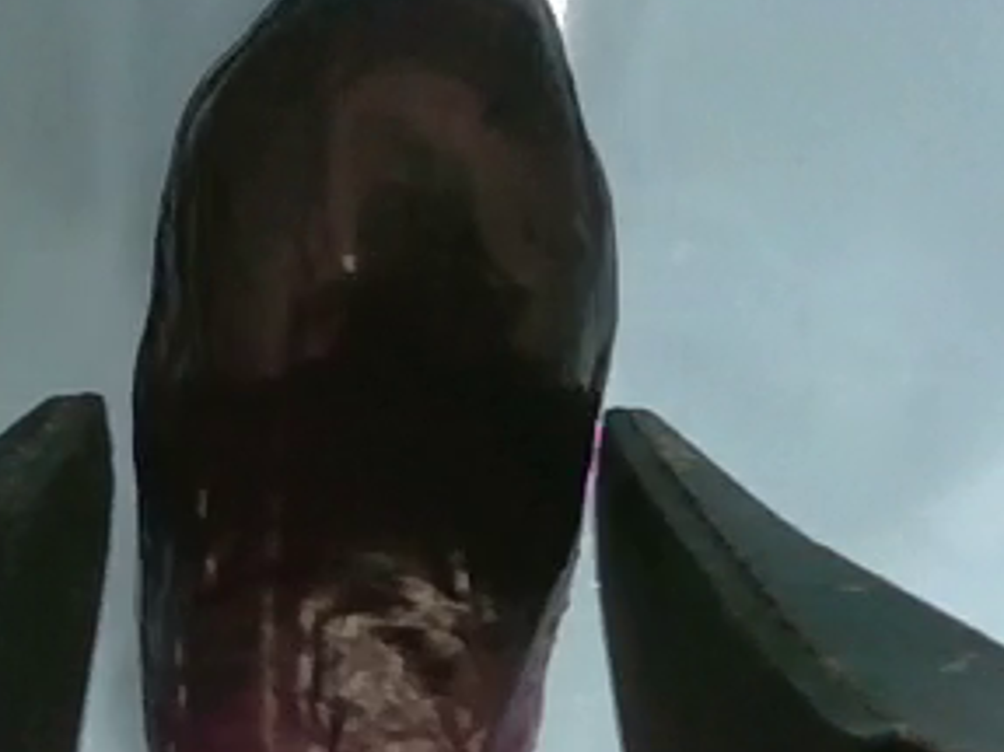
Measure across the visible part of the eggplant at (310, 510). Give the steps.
Real size: about 3.9 cm
Edge pixels: (139, 485), (575, 550)
Apparent size = sqrt((575 - 139)^2 + (550 - 485)^2) = 441 px
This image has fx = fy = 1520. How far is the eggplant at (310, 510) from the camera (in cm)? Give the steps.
Distance from the camera = focal length * real size / apparent size = 1520 * 3.9 / 441 = 13.4 cm
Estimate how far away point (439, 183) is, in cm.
12.6
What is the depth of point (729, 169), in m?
0.17
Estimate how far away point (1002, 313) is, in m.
0.18
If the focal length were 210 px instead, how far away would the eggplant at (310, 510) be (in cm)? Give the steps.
Distance from the camera = focal length * real size / apparent size = 210 * 3.9 / 441 = 1.9 cm
